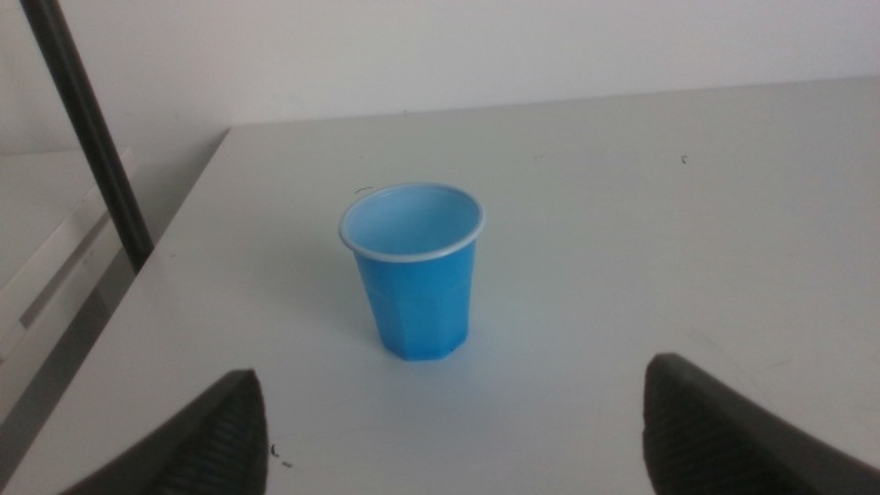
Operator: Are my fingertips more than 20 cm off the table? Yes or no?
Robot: no
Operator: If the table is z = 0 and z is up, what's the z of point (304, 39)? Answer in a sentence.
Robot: Its height is 8.0 cm.
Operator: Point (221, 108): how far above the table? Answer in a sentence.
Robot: It's 2.1 cm up.
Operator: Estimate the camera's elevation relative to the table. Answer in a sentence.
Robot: The camera is at 23.1 cm.
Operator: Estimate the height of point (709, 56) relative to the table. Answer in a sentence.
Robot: It's 3.4 cm up.
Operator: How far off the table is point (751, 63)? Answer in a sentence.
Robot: It's 2.4 cm up.
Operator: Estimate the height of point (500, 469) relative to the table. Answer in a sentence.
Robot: It's 0.0 cm up.
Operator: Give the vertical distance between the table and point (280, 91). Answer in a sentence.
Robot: Its height is 3.3 cm.
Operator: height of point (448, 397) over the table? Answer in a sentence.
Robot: It's 0.0 cm up.
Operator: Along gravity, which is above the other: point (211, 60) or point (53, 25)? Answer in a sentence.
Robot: Point (53, 25) is higher.
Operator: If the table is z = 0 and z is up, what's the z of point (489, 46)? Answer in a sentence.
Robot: It's 6.0 cm up.
